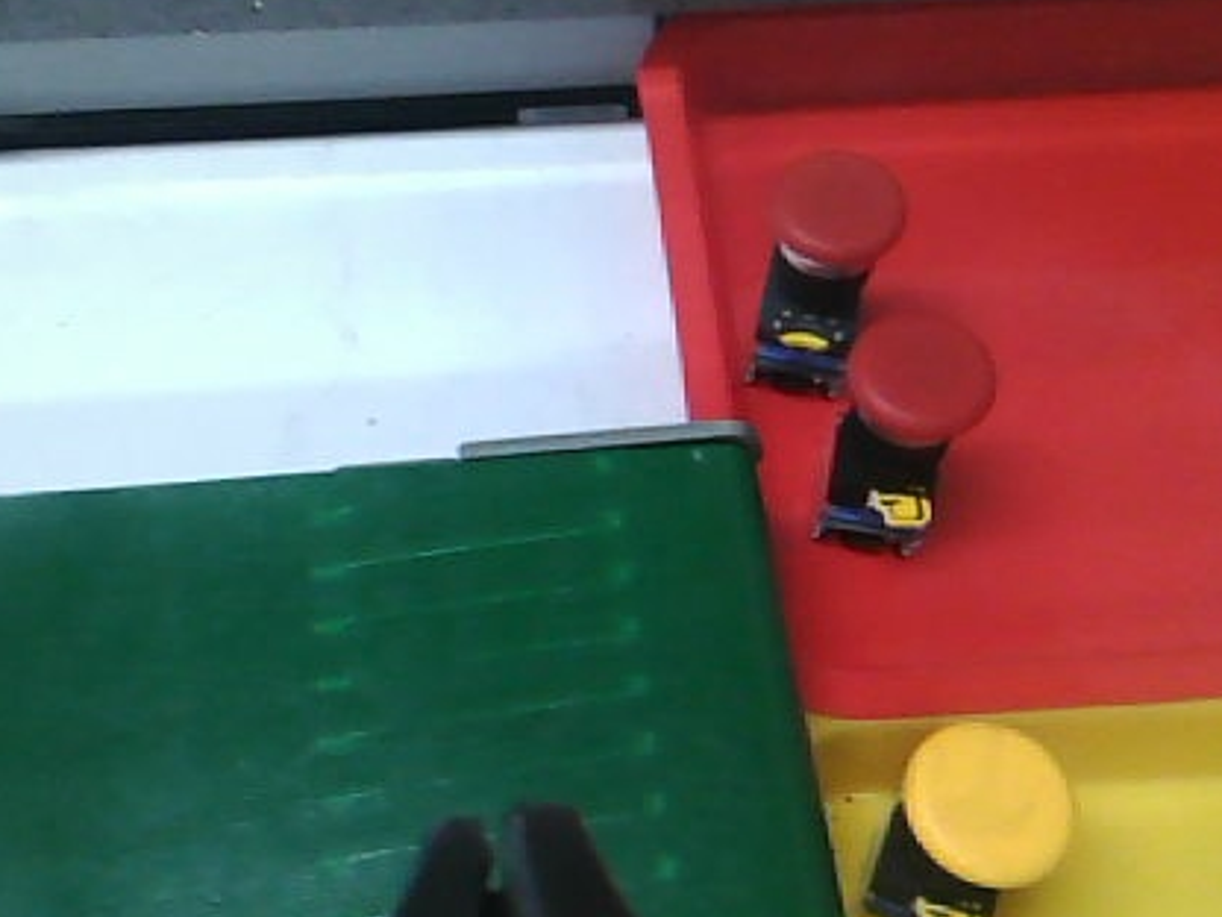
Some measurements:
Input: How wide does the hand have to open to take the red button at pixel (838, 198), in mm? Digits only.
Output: 35
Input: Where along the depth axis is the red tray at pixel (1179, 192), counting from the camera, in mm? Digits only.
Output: 494
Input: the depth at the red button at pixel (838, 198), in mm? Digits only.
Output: 400
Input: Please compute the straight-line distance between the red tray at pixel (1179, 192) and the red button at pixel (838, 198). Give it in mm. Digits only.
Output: 168
